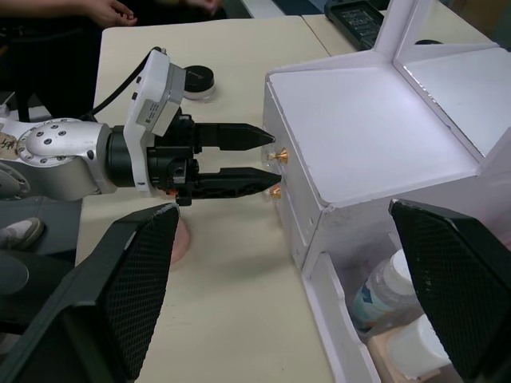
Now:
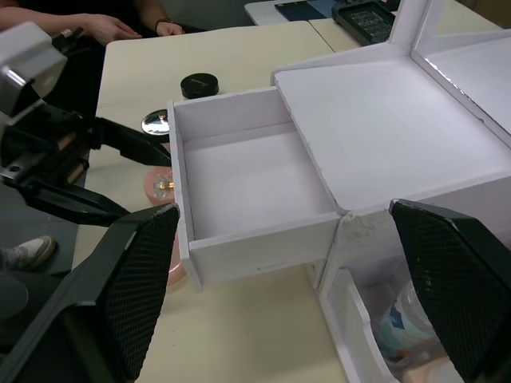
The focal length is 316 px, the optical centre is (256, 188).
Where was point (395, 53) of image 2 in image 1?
[379, 60]
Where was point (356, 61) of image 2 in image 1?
[344, 66]
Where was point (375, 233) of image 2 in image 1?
[352, 222]
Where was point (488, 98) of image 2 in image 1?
[456, 107]
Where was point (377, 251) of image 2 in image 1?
[353, 238]
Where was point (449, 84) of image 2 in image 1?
[424, 93]
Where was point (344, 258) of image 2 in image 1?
[325, 244]
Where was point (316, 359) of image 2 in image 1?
[298, 331]
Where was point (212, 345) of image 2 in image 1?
[206, 318]
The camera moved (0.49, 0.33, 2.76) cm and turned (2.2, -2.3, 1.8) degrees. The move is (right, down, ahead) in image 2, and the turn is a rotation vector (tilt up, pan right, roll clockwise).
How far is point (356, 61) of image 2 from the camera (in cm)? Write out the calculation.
Same point in image 1: (344, 66)
Lens distortion: small
With the camera's turn undone = (344, 66) rotated by (-2.2, 2.3, -1.8) degrees = (353, 76)
Parallax in y = 76 − 61 = 15 px
Pixels from centre = 76 − 188 = -112 px
Depth = (focal length × move down − pixels from centre × move ahead) ÷ parallax = (316 × 0.33 − (-112) × 2.76) ÷ 15 = (104.28 − (-309.12)) ÷ 15 = 413.4 ÷ 15 = 27.6 cm
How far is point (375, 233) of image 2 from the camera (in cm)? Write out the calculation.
Same point in image 1: (352, 222)
Lens distortion: small
With the camera's turn undone = (352, 222) rotated by (-2.2, 2.3, -1.8) degrees = (368, 232)
Parallax in x = 368 − 375 = -7 px, too small to triangulate
Estimated depth ≈ 18.5 cm
